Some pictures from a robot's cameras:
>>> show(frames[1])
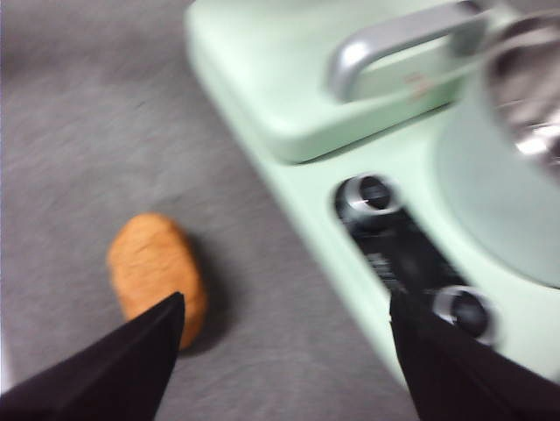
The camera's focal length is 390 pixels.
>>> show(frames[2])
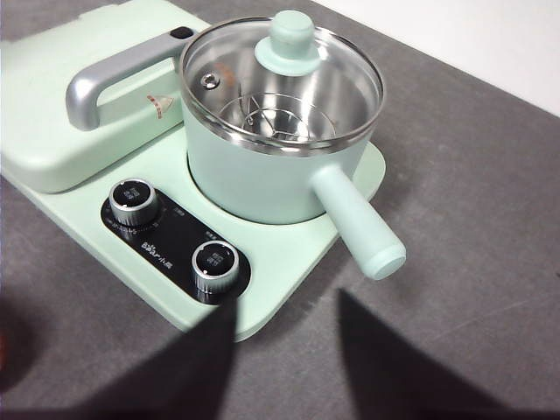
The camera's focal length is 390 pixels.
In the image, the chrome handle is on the left.
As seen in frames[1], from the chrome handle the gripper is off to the left.
